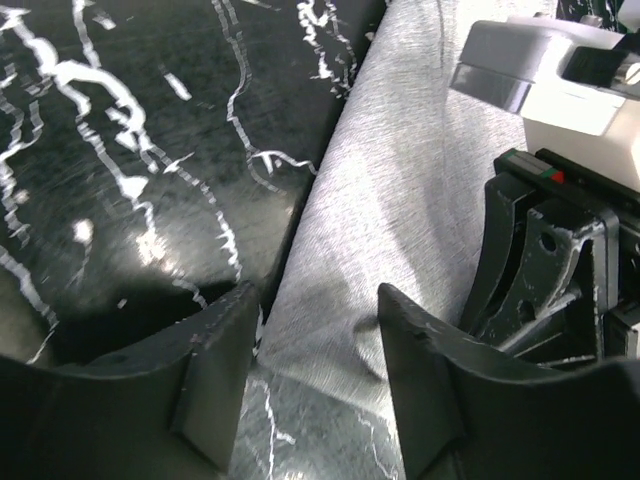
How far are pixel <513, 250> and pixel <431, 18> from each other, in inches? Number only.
4.8

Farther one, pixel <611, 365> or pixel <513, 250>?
pixel <513, 250>

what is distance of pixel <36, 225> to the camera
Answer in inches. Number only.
4.5

